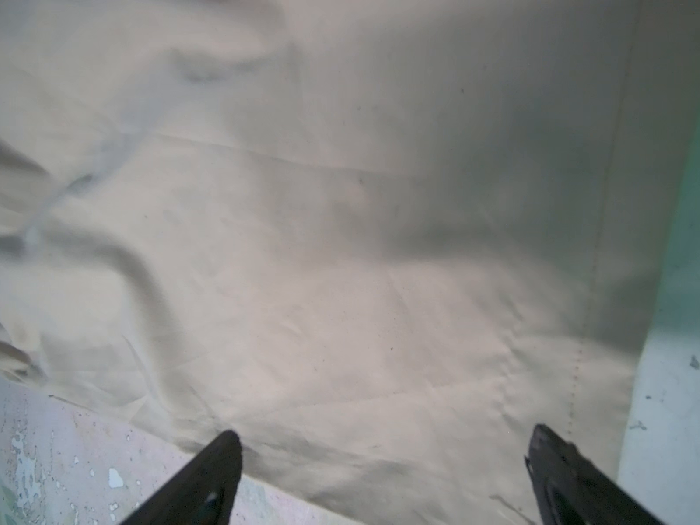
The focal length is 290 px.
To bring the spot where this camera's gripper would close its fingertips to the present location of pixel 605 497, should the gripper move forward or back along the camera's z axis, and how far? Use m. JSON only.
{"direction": "back", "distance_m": 0.034}

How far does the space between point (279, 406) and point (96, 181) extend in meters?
0.202

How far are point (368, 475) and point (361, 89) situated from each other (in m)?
0.192

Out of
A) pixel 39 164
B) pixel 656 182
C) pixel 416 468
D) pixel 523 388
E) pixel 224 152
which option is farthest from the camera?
pixel 39 164

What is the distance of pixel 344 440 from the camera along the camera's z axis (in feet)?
0.550

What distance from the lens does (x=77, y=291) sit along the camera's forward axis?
26.0cm

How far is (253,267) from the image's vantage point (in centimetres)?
18.2

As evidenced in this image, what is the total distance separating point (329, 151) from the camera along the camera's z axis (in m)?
0.156

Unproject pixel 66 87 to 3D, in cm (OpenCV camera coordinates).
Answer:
(-20.2, -11.8, 23.8)

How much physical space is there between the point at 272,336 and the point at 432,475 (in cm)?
11.4

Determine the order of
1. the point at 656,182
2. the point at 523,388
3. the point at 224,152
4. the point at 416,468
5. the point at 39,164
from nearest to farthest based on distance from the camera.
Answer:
the point at 656,182 < the point at 523,388 < the point at 416,468 < the point at 224,152 < the point at 39,164

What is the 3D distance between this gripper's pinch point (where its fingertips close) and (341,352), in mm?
72

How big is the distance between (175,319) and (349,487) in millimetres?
153

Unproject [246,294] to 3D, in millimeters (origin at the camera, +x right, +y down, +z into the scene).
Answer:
(-62, 19, 186)

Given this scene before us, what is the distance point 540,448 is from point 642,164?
108mm

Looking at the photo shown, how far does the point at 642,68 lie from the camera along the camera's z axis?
0.103 meters

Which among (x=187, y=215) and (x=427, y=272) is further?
(x=187, y=215)

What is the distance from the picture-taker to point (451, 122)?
13.2 centimetres

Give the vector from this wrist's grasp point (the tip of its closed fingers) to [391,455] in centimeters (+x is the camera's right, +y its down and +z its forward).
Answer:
(1.5, 4.5, 6.4)

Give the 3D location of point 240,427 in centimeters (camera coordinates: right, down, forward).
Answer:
(-7.2, 10.3, 20.1)

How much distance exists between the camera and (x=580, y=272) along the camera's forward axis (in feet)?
0.381

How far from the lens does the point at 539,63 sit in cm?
11.6

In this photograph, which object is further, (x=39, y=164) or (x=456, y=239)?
(x=39, y=164)

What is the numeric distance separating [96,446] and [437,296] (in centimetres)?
32.7

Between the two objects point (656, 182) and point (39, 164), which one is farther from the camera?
point (39, 164)

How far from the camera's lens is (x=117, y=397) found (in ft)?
0.840

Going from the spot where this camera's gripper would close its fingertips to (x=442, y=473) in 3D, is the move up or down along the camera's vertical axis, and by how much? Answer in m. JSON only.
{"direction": "down", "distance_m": 0.049}
